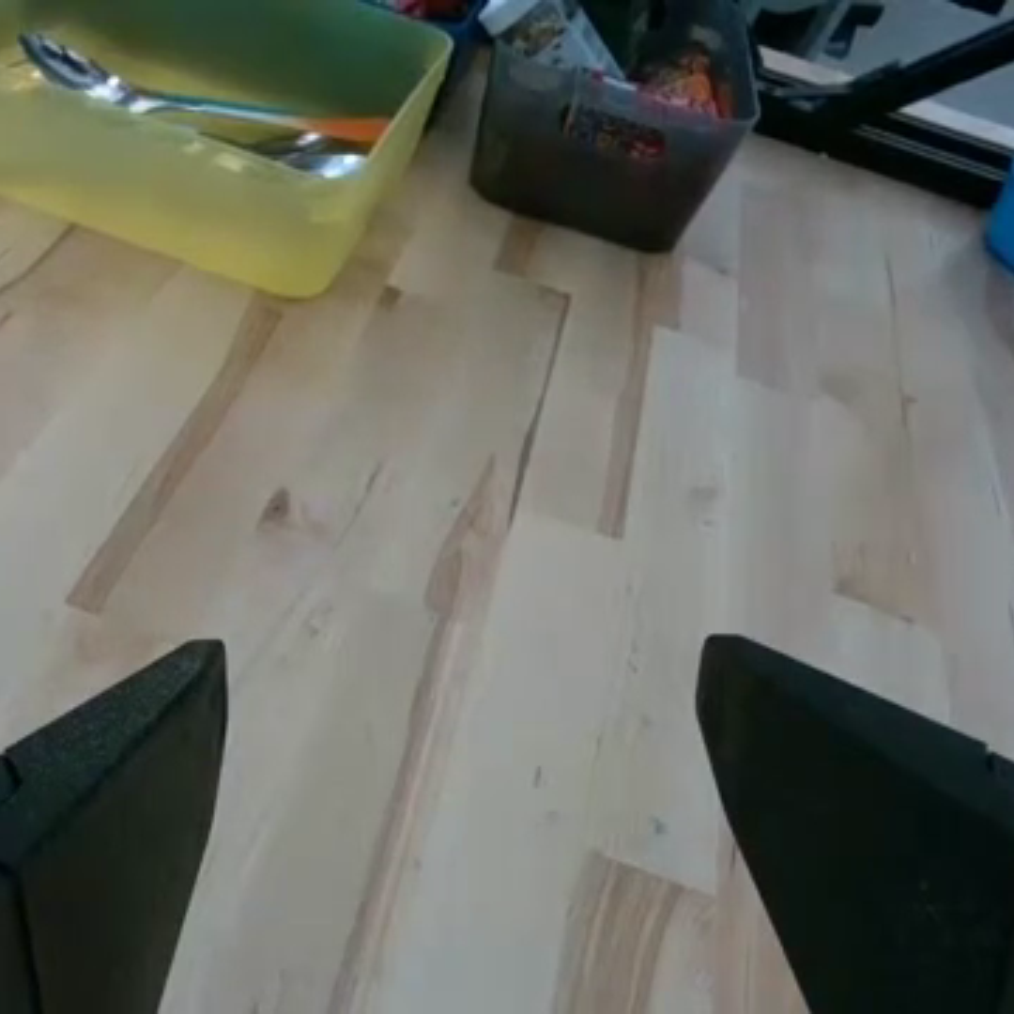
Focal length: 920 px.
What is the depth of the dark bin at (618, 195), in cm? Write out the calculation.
Real size ≈ 12.9 cm
Opposite edges: (489, 88), (740, 136)
Size in pixels = √((740 - 489)² + (136 - 88)²) = 256 px
Distance = focal length × real size / size in pixels = 920 × 12.9 / 256 = 46.4 cm
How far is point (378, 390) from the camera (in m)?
0.386
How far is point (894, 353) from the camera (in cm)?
48.6
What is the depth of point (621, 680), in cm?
31.3
